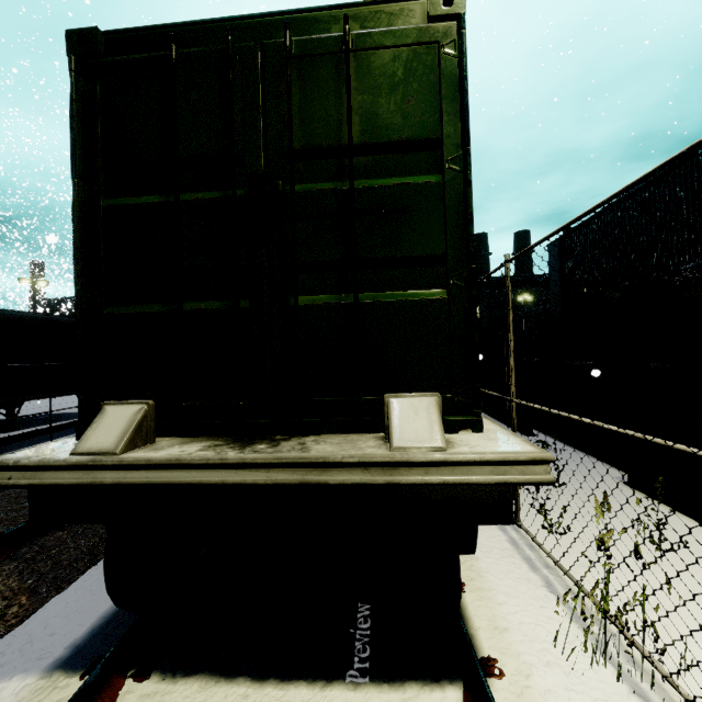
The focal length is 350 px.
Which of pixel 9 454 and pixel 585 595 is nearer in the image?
pixel 9 454

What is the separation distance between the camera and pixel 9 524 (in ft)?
14.3

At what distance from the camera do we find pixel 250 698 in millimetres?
1959

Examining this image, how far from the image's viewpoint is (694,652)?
235cm

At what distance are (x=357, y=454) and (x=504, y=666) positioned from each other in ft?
5.43

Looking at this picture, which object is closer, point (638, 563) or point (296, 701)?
point (296, 701)

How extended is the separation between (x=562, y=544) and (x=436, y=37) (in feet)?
15.1

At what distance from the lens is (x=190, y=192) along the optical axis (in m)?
2.29

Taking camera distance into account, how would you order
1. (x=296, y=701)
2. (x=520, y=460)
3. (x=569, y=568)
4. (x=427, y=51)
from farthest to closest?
(x=569, y=568)
(x=427, y=51)
(x=296, y=701)
(x=520, y=460)

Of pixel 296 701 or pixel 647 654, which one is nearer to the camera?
pixel 296 701

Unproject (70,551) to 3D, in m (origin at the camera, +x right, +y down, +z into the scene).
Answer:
(-2.98, 2.13, 3.73)

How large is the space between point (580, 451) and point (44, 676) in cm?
814

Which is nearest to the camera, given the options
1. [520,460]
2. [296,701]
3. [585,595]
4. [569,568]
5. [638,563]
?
[520,460]

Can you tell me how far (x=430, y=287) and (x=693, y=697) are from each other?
8.68ft

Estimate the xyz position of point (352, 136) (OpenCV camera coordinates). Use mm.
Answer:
(10, -1301, 2129)

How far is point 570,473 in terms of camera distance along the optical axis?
584 cm

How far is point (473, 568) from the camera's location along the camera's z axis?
3033 mm

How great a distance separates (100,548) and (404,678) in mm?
3534

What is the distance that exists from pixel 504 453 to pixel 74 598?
3.73m

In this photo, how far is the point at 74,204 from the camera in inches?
88.9

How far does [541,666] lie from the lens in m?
2.08

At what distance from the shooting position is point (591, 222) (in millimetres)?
12578

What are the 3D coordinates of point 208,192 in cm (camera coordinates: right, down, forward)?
(-92, -103, 228)
